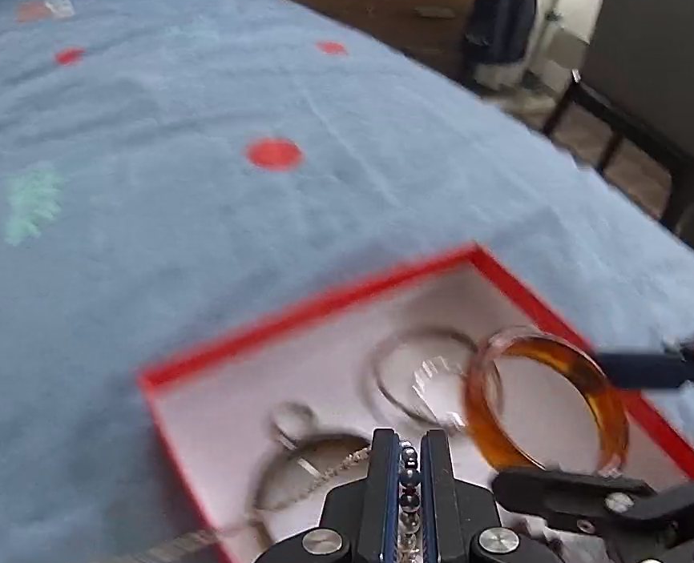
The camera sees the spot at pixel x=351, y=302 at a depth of two hundred fifty-two millimetres.
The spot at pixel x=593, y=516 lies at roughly one hundred fourteen millimetres from the camera.
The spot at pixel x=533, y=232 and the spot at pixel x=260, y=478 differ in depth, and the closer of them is the spot at pixel x=260, y=478.
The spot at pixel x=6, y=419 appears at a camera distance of two hundred millimetres.
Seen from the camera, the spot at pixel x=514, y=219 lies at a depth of three hundred fifty-eight millimetres.
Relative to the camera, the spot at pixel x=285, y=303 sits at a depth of two hundred eighty millimetres.
